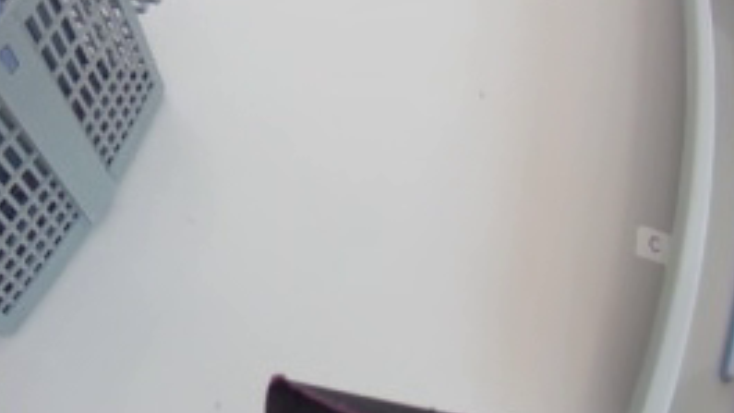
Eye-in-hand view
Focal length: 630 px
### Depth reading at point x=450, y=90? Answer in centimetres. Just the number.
29.5

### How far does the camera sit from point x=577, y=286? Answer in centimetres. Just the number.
24.9

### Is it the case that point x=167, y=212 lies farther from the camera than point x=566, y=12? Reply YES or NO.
NO.

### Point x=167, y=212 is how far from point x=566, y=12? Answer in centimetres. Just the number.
23.5

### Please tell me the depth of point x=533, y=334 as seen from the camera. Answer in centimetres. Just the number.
23.9

